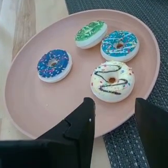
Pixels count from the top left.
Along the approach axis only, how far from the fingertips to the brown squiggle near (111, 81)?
about 78 mm
